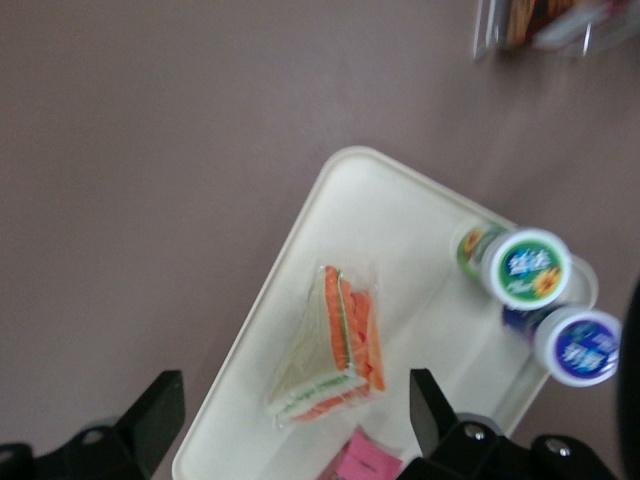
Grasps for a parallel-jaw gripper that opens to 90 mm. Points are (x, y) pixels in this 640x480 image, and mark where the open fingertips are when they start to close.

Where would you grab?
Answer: [[488, 308], [532, 215]]

